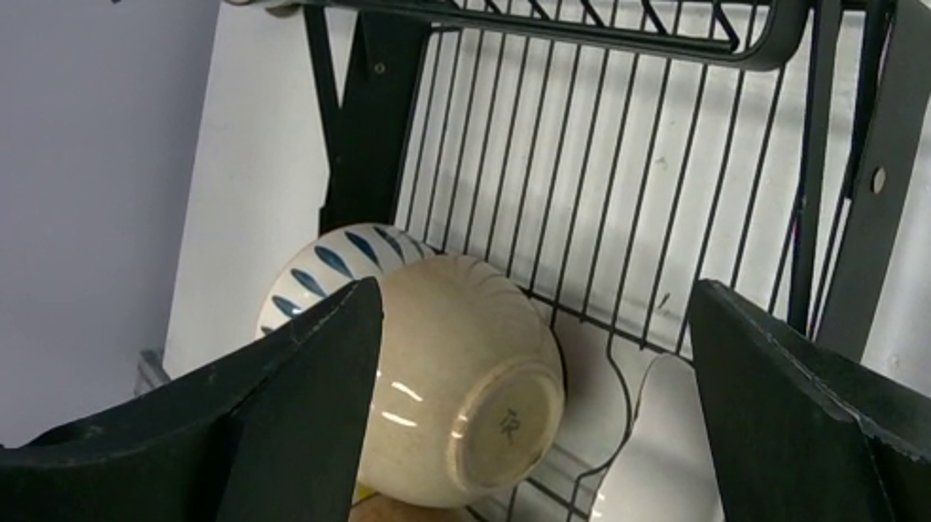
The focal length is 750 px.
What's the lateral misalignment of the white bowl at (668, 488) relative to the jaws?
0.045 m to the right
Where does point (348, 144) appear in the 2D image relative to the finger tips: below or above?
above
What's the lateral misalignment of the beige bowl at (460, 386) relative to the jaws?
0.031 m to the left
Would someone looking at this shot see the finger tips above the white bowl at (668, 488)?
yes
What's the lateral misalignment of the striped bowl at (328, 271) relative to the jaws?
0.102 m to the left
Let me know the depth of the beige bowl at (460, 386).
0.295 m
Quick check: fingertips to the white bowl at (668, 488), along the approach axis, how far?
0.007 m
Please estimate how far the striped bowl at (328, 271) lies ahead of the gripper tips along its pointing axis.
0.124 m
